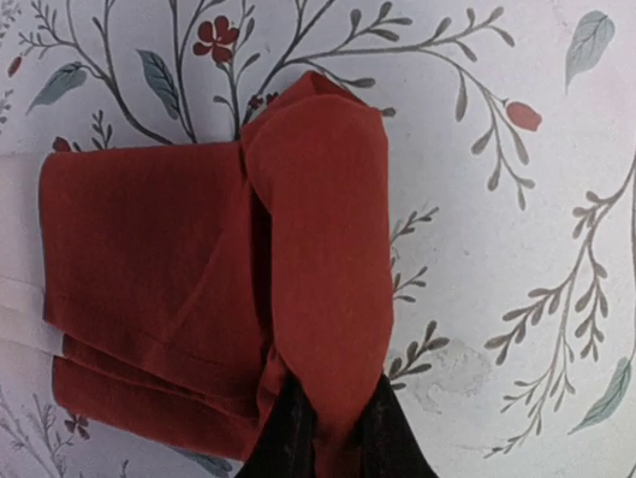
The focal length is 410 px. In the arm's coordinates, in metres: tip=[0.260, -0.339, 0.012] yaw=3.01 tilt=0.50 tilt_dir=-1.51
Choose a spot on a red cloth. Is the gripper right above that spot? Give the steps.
Red cloth: at (214, 270)
Where the gripper would land: (341, 372)
Error right in the image ≈ -0.032 m
Error up in the image ≈ 0.030 m
Image right, in the arm's axes = (cos(yaw), sin(yaw)) = (cos(3.01), sin(3.01)) = (-0.991, 0.131)
Image up, in the arm's axes = (-sin(yaw), cos(yaw)) = (-0.131, -0.991)
Move = error right * image right + error up * image up = -0.032 * (-0.991, 0.131) + 0.030 * (-0.131, -0.991) = (0.028, -0.034) m
Goal = tip + move = (0.260, -0.339) + (0.028, -0.034) = (0.288, -0.373) m
Length of the move = sqrt(0.028^2 + (-0.034)^2) = 0.044 m
Lined up (within 0.02 m)? 0.044 >= 0.02, so no
